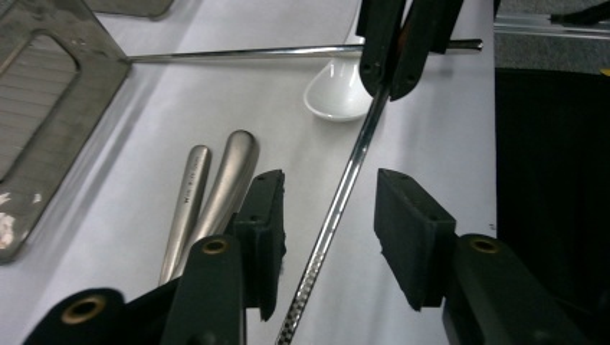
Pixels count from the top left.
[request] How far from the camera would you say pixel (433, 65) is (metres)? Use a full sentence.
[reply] Pixel (433, 65) appears at a camera distance of 0.200m.
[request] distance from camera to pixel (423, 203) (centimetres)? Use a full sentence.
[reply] From where the picture was taken, pixel (423, 203) is about 7.9cm away.
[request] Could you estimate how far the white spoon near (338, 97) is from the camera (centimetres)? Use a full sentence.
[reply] Looking through the camera, the white spoon near (338, 97) is about 18.7cm away.
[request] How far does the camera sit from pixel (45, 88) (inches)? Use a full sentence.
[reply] From the viewpoint of this photo, pixel (45, 88) is 6.6in away.
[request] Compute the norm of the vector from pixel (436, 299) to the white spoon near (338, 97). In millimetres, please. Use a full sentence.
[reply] distance from pixel (436, 299) to the white spoon near (338, 97) is roughly 136mm
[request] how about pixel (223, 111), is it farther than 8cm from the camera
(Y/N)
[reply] Y.
